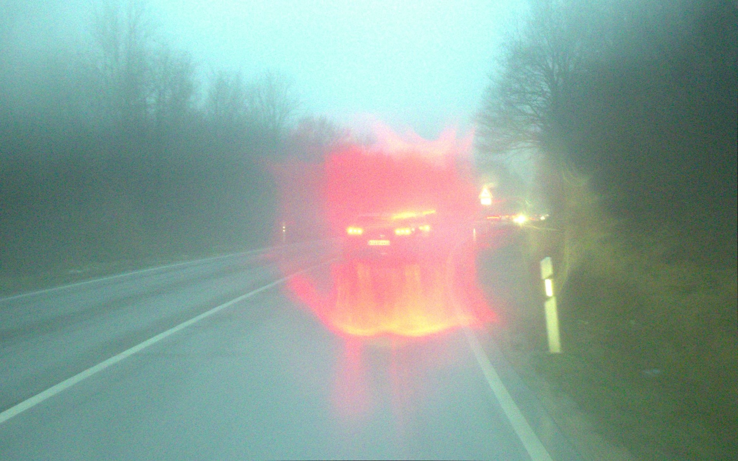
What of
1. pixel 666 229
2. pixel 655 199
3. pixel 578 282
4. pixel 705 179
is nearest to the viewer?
pixel 578 282

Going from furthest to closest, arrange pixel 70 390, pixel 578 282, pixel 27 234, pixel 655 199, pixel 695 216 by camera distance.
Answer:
pixel 27 234, pixel 655 199, pixel 695 216, pixel 578 282, pixel 70 390

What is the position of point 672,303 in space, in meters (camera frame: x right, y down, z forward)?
(4.61, 1.16, 19.83)

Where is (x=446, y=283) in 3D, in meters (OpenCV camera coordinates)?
(1.80, 1.29, 29.69)

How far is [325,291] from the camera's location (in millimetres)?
29840

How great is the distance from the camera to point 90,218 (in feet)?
176

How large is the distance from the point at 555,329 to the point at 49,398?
6.13 m

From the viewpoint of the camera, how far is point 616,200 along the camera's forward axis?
40843mm

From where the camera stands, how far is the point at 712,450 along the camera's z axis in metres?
9.23

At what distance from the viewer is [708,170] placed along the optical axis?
25913 millimetres

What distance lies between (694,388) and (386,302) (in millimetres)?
18533

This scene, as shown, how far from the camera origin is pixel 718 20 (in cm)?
2515

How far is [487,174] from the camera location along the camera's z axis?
78132mm

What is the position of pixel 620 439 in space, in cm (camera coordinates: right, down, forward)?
(179, 149, 926)

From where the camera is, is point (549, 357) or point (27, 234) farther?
point (27, 234)

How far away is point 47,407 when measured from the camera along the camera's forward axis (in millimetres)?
10235

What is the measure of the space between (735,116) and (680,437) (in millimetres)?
17006

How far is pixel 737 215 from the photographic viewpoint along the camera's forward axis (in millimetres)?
24955

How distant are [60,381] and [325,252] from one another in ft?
62.2

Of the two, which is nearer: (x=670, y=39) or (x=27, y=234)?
(x=670, y=39)

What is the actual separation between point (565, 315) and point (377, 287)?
50.4 feet

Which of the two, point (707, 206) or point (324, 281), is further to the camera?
point (324, 281)

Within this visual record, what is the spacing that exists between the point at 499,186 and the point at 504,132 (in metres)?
3.17
